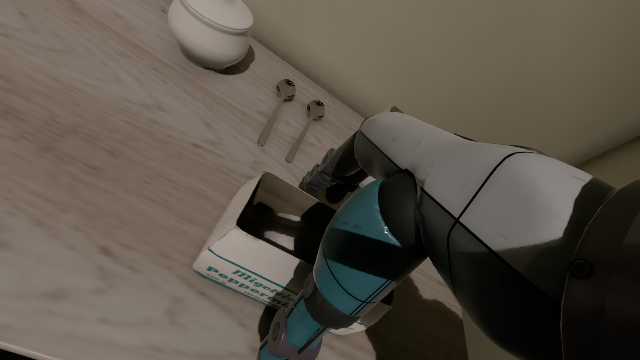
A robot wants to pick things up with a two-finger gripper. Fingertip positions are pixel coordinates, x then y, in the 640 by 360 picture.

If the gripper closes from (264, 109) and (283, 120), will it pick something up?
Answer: Yes

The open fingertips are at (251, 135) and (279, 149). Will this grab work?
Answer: No

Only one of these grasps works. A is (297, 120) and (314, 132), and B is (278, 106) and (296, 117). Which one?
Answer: A

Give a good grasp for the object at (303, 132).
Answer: [[294, 126], [311, 138]]

